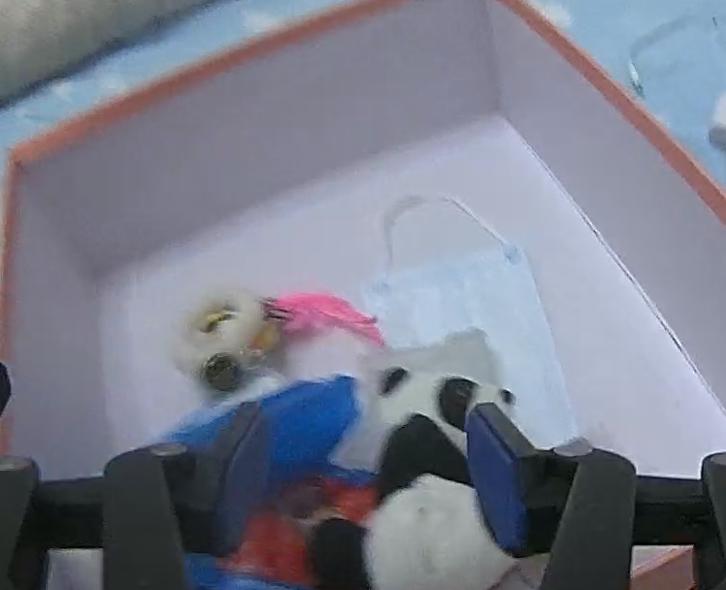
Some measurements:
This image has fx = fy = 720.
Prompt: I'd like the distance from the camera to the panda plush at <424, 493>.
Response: 0.261 m.

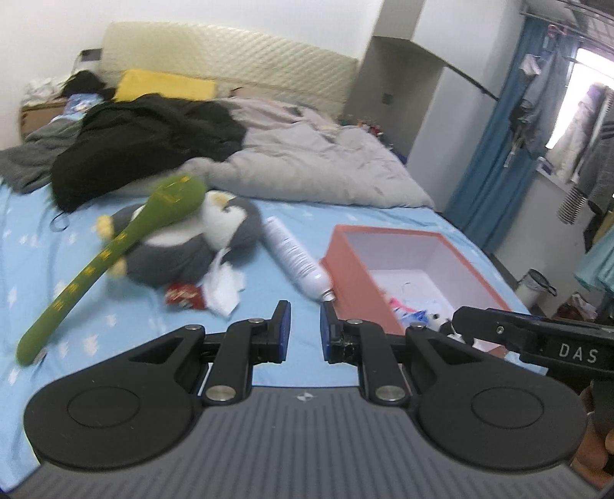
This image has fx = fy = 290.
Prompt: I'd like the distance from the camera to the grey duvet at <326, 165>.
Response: 0.854 m.

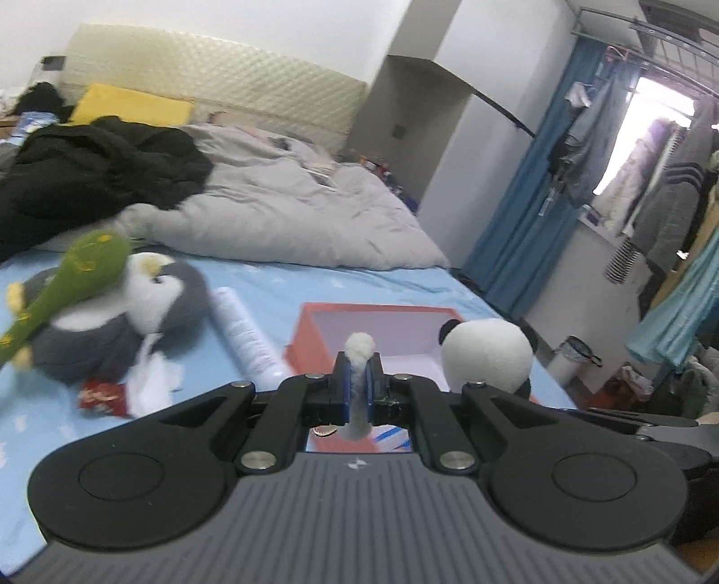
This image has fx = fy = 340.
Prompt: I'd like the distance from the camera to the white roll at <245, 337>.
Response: 0.459 m.

